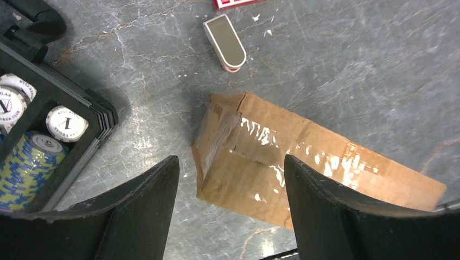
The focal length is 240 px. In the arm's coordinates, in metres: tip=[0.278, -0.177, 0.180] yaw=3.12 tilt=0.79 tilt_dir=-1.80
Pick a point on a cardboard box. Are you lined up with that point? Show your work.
Cardboard box: pixel (251, 132)
Where the gripper would land if lowered straight down: (230, 159)
Error right in the picture ≈ 0.014 m
Error up in the picture ≈ 0.017 m
Picture right, in the arm's axes = (cos(yaw), sin(yaw)) = (cos(3.12), sin(3.12)) = (-1.000, 0.022)
Picture up, in the arm's axes = (-sin(yaw), cos(yaw)) = (-0.022, -1.000)
Move = error right × picture right + error up × picture up = 0.014 × (-1.000, 0.022) + 0.017 × (-0.022, -1.000) = (-0.014, -0.017) m
Target = tip + move = (0.278, -0.177) + (-0.014, -0.017) = (0.264, -0.194) m
Distance to move = √((-0.014)² + (-0.017)²) = 0.022 m
Lined up (within 0.02 m)? 0.022 ≥ 0.02, so no
